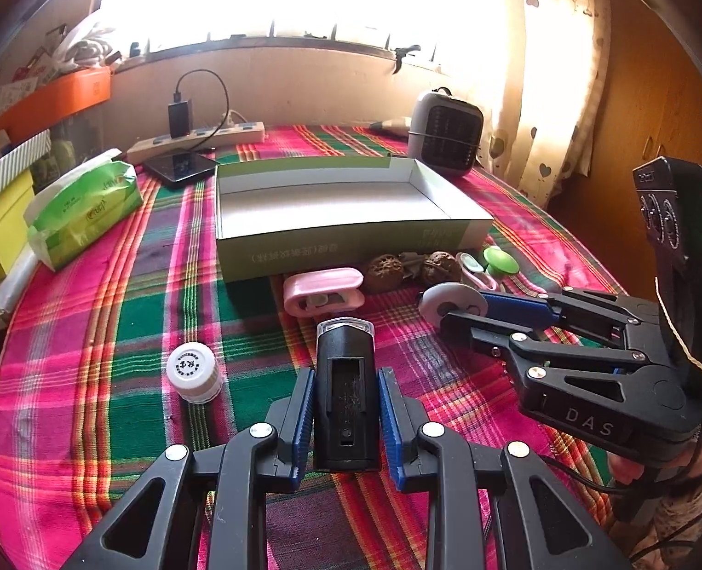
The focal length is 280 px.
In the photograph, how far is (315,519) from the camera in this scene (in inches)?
3.53

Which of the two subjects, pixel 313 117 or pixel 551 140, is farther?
pixel 551 140

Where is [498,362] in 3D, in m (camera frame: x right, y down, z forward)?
(0.099, 0.050, 0.166)

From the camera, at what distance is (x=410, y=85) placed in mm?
596

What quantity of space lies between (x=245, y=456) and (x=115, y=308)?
0.548 feet

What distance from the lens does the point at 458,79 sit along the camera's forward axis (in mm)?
612

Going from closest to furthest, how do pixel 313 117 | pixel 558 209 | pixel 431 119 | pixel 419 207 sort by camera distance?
pixel 419 207
pixel 431 119
pixel 313 117
pixel 558 209

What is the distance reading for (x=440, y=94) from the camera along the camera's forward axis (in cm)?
33.7

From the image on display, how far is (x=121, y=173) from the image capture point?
0.215 metres

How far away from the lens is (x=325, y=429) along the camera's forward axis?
3.67 inches

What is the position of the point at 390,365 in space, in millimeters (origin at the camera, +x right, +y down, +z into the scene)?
(22, 45, 154)

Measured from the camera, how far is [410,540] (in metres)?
0.085

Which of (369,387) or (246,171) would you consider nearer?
(369,387)

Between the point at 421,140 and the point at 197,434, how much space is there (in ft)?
1.420

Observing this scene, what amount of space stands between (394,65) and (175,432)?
2.578 feet

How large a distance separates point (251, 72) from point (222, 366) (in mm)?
618

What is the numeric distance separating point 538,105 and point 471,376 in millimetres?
957

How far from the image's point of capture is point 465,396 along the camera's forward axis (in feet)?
0.475

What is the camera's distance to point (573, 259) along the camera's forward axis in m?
0.308

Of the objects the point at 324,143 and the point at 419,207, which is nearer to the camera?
the point at 419,207

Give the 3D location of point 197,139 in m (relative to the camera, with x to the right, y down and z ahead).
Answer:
(-0.255, -0.250, 0.381)

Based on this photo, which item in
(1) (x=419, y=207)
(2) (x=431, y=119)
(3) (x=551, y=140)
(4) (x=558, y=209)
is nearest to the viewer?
(1) (x=419, y=207)

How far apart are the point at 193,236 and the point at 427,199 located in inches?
10.24
